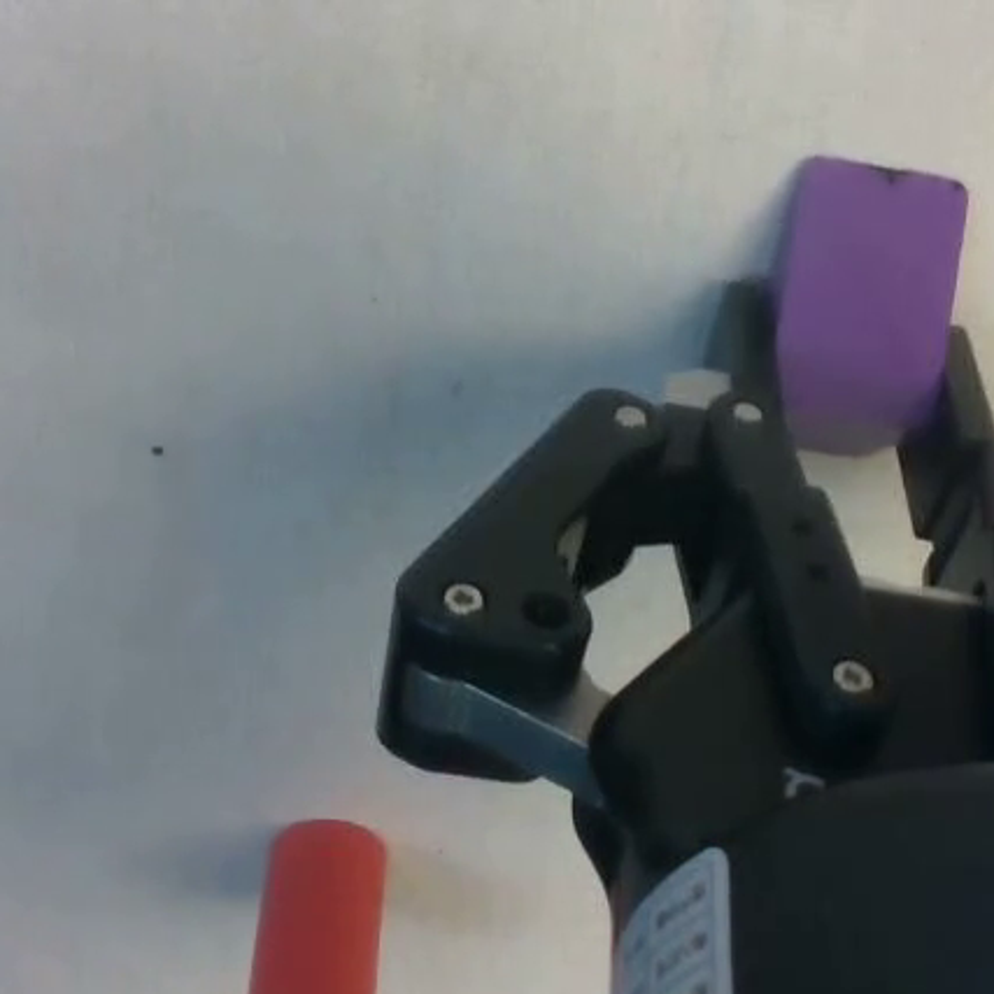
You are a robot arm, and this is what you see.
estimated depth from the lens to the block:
239mm
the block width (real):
29mm
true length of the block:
54mm
